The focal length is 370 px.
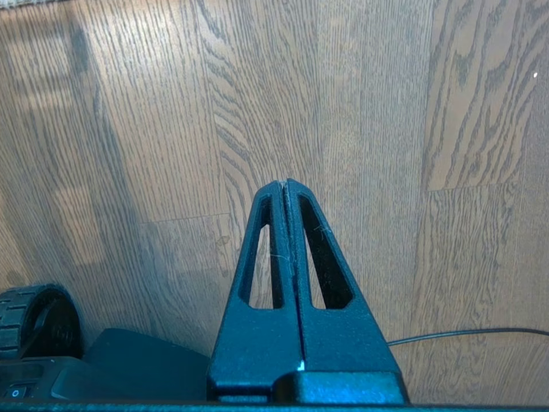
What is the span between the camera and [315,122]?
0.445m

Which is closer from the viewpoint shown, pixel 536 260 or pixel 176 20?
pixel 176 20

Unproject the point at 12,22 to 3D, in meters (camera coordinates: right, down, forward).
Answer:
(-0.285, -0.200, 0.385)

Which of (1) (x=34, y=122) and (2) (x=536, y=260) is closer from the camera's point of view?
(1) (x=34, y=122)

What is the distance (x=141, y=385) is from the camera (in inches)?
17.19

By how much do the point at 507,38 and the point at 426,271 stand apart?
0.303 meters

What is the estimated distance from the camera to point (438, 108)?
0.445 m

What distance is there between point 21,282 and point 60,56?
0.333 metres

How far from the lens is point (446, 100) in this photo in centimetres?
44.2

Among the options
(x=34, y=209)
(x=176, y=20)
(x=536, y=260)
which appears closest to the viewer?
(x=176, y=20)

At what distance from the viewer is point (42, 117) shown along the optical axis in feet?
1.404

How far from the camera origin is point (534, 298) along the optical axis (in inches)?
22.41

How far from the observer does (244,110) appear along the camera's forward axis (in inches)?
17.19

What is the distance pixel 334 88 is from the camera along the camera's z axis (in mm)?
430

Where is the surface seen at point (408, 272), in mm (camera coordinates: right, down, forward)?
(188, 94, 533)

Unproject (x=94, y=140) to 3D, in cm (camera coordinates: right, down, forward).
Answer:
(-22.3, -8.1, 44.3)

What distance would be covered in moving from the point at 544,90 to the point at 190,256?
1.588 feet

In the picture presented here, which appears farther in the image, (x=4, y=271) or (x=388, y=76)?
(x=4, y=271)

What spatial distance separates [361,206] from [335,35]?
210mm

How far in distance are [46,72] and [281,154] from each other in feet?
0.948

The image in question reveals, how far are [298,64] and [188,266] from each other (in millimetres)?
306

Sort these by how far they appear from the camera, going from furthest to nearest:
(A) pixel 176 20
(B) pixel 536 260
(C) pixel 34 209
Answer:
(B) pixel 536 260 → (C) pixel 34 209 → (A) pixel 176 20

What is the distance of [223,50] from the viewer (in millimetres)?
409
